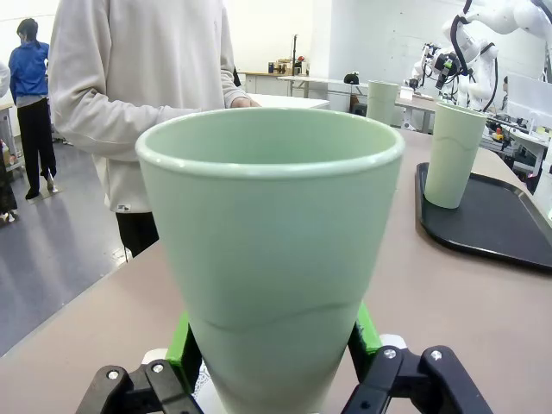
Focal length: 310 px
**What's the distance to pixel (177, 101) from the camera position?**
53.1 centimeters

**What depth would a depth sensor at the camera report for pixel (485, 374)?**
19.5 centimeters

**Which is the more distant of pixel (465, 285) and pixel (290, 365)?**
pixel (465, 285)

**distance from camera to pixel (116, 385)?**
7.6 centimeters

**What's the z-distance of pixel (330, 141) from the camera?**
10.9 centimeters

